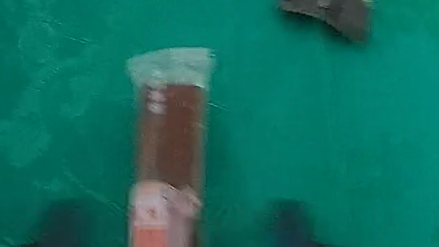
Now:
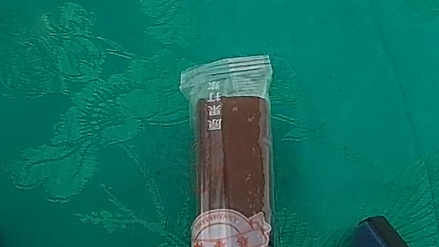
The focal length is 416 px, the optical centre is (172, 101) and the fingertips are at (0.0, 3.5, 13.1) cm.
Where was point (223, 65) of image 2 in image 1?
[166, 54]
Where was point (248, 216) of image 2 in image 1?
[179, 190]
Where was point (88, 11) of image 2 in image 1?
out of view
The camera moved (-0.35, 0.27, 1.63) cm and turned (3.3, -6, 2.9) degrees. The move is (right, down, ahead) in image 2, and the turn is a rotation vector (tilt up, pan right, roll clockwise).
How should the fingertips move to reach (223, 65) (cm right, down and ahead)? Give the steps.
Match in image 1: (166, 54)
Lens distortion: too large to triangulate
Depth ≈ 14.7 cm
Right of the camera = (x − centre x) × depth ÷ focal length = (223 − 172) × 14.7 ÷ 416 = 1.8 cm
Down from the camera = (y − centre y) × depth ÷ focal length = (65 − 101) × 14.7 ÷ 416 = -1.3 cm
Offset = (right, down, depth) − fingertips = (1.8, -1.3, 14.7) − (0.0, 3.5, 13.1) = (1.8, -4.8, 1.6) cm
If I closed now, would that point be between the fingertips? no
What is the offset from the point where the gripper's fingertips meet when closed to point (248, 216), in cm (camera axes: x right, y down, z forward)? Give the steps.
Match in image 1: (179, 190)
Lens distortion: too large to triangulate
Depth ≈ 10.0 cm
Right of the camera ≈ 1.9 cm
Down from the camera ≈ 2.9 cm
Offset = (right, down, depth) − fingertips = (1.9, 2.9, 10.0) − (0.0, 3.5, 13.1) = (1.9, -0.6, -3.1) cm
If I closed now, would that point be between the fingertips? maybe
